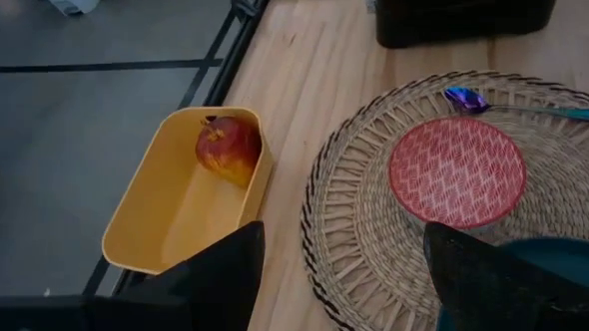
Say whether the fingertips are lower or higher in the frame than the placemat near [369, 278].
In the frame, the fingertips appear higher than the placemat near [369, 278].
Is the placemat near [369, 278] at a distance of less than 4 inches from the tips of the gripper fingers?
no
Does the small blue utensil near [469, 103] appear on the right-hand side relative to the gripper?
yes
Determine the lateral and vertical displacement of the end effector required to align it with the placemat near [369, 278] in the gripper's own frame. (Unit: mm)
You'd move 38 millimeters right and 149 millimeters down.
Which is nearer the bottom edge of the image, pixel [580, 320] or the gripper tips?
Pixel [580, 320] is closer to the bottom edge than the gripper tips.
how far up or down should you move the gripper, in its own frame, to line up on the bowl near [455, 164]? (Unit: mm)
Shift 31 millimeters down.
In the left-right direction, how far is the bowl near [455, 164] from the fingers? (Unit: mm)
That's 114 millimeters right.
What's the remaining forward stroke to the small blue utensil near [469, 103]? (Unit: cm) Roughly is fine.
About 29 centimeters along the axis.
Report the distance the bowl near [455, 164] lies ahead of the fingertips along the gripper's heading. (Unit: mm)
192 millimeters more.
